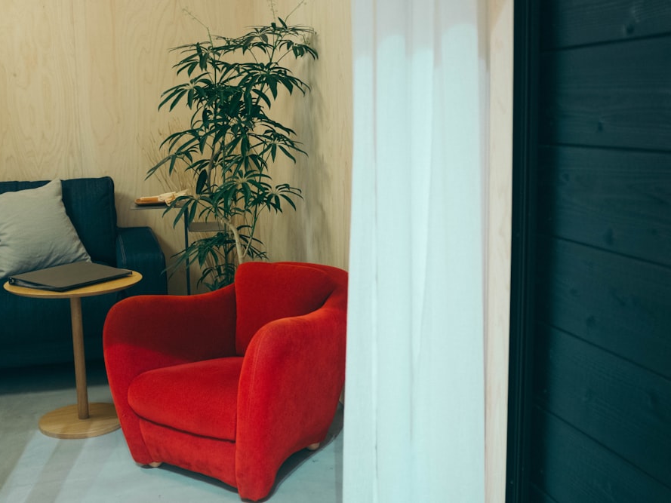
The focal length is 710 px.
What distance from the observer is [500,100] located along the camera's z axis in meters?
1.51

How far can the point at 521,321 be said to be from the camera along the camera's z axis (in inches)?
59.8

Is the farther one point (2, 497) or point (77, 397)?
point (77, 397)

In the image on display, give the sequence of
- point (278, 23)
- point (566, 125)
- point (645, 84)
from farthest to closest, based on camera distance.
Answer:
1. point (278, 23)
2. point (566, 125)
3. point (645, 84)

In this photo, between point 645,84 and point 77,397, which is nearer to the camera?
point 645,84

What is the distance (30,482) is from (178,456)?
0.51 m

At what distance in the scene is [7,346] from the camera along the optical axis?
315cm

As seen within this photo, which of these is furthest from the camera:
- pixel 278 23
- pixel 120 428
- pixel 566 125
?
pixel 278 23

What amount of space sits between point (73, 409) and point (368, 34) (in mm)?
2242

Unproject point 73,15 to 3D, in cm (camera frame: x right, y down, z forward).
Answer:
(-146, -132, 394)

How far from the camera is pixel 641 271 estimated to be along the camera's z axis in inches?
48.2

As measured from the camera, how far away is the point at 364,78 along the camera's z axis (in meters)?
1.45

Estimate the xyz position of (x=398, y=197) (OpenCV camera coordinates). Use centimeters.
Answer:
(13, -11, 146)

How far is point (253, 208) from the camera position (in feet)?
14.1

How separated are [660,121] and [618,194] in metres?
0.16

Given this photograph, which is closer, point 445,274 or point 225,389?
point 445,274

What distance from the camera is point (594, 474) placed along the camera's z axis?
139 cm

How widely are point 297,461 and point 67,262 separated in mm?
1645

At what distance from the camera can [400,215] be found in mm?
1461

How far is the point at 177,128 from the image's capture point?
419 cm

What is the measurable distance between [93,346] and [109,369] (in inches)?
34.4

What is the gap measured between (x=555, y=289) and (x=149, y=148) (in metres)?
3.17

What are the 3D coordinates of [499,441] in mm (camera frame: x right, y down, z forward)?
(368, 427, 1601)
